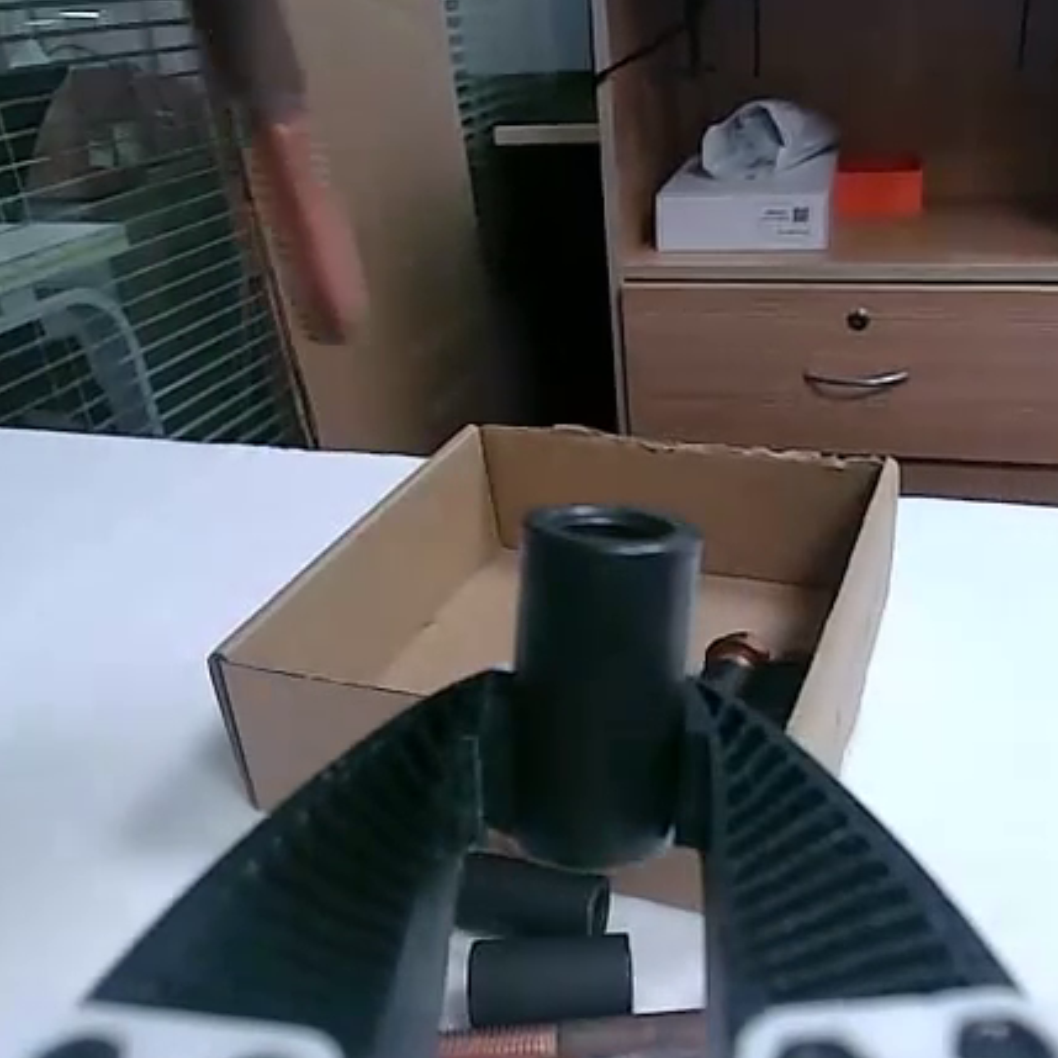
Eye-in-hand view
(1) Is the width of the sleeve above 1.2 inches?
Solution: no
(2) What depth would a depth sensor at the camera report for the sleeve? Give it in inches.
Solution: 5 inches
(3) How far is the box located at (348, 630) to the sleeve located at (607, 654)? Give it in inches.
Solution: 9 inches
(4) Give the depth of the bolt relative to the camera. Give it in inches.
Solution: 9 inches
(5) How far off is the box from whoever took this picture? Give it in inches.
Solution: 13 inches
